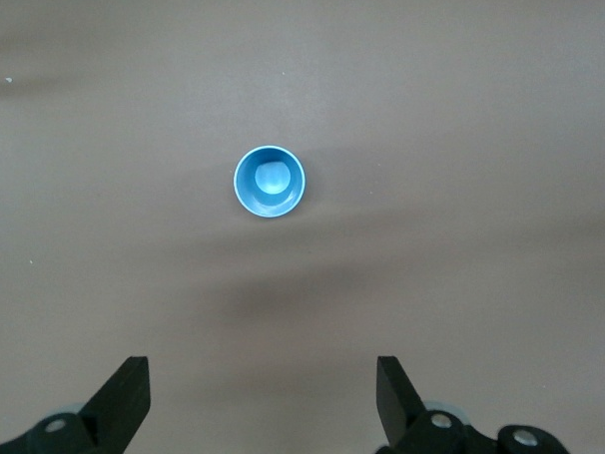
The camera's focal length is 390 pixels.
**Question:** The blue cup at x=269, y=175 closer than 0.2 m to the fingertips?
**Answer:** Nope.

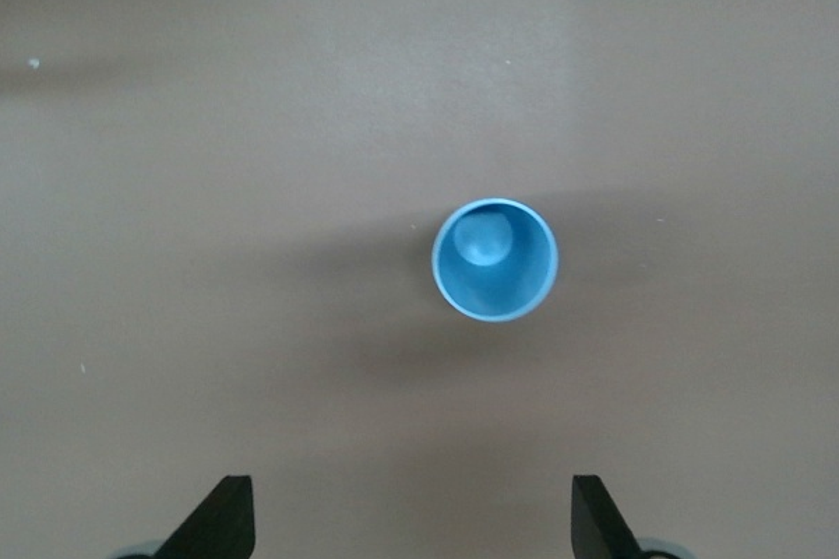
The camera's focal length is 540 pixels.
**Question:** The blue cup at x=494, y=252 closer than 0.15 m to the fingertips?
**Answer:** Nope.

